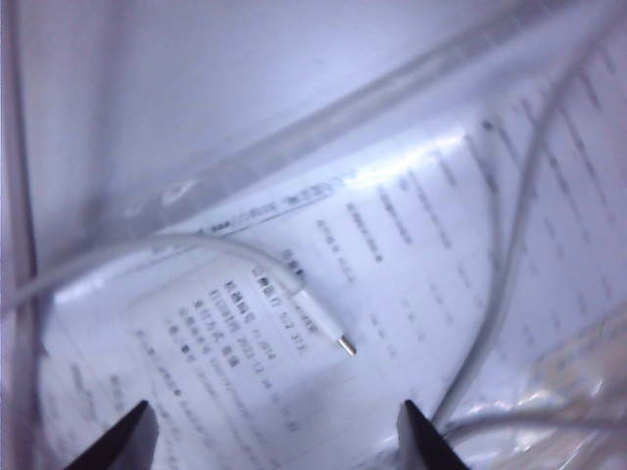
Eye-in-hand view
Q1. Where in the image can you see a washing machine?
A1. Not found.

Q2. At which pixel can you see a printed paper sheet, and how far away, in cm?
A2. (410, 294), 14.3 cm

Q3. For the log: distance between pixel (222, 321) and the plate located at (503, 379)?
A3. No plate in this image.

